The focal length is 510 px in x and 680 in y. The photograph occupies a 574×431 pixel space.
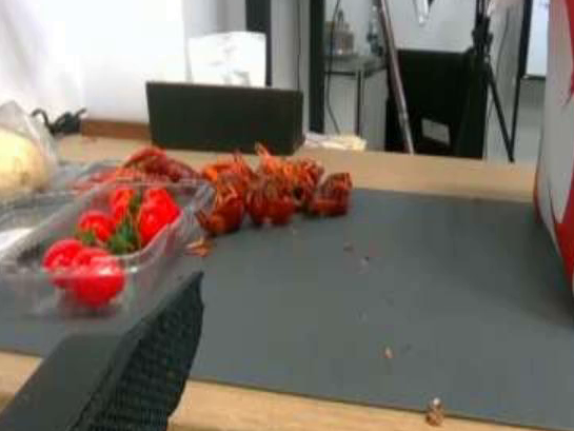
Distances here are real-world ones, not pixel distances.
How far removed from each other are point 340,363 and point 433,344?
2.46 inches

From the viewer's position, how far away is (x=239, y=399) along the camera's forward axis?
278mm

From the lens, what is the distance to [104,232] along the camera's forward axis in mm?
451

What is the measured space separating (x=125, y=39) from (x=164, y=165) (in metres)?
0.38

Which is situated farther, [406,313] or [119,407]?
[406,313]

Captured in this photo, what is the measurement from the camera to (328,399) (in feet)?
0.89

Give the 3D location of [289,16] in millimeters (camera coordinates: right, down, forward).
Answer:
(11, -363, 1299)

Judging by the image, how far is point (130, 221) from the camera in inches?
18.06

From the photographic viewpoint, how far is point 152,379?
9.9cm

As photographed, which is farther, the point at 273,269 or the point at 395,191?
the point at 395,191

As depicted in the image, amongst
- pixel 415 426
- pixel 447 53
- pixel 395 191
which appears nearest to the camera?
pixel 415 426

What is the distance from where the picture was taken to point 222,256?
45.7 centimetres

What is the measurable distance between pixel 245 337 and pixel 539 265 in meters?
0.26

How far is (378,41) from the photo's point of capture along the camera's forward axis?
9.108ft

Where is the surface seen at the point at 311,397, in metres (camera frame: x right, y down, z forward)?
(0.014, 0.075, 0.275)

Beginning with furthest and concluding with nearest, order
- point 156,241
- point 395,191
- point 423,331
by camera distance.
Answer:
1. point 395,191
2. point 156,241
3. point 423,331

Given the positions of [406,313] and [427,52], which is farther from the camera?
[427,52]

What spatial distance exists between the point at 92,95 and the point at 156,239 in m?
0.67

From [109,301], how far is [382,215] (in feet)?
0.98

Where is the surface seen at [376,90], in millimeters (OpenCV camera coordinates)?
(423, -436, 2394)

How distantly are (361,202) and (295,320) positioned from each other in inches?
10.61

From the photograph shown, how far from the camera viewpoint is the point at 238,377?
0.29m

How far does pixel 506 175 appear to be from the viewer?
721 mm
